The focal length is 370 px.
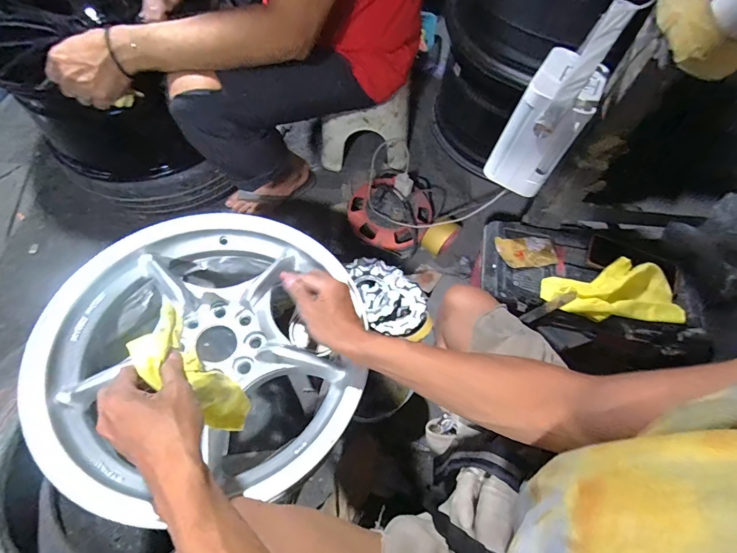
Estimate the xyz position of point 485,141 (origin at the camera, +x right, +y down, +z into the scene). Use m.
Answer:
(0.302, -0.348, 0.955)

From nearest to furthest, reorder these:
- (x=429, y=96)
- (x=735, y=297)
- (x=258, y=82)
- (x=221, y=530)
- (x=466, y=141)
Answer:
1. (x=221, y=530)
2. (x=258, y=82)
3. (x=735, y=297)
4. (x=466, y=141)
5. (x=429, y=96)

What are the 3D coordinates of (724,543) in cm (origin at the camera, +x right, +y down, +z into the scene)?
(16.9, 12.7, 17.6)

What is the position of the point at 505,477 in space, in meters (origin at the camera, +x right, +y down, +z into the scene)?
(0.157, 0.230, 0.424)

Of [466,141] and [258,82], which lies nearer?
[258,82]

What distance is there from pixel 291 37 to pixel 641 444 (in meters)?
0.621

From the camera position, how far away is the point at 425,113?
111.8 cm

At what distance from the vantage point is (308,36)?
554 millimetres

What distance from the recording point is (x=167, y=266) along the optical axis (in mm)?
573

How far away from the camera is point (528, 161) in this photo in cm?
58.4

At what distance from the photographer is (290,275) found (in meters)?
0.519

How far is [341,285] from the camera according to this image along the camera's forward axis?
1.594 feet

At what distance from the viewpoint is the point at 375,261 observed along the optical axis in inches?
34.79

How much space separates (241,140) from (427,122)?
64.4 cm

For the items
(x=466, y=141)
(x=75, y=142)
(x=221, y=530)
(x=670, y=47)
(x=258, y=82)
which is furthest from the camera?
(x=466, y=141)

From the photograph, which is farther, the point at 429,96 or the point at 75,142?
the point at 429,96

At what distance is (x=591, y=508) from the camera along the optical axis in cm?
24.1

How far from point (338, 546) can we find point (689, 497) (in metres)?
0.279

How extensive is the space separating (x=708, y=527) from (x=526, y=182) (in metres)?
0.517

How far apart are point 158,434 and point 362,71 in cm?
68.5

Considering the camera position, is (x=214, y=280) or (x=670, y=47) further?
(x=214, y=280)

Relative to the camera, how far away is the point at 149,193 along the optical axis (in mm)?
877

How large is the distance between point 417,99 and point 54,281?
1057 millimetres
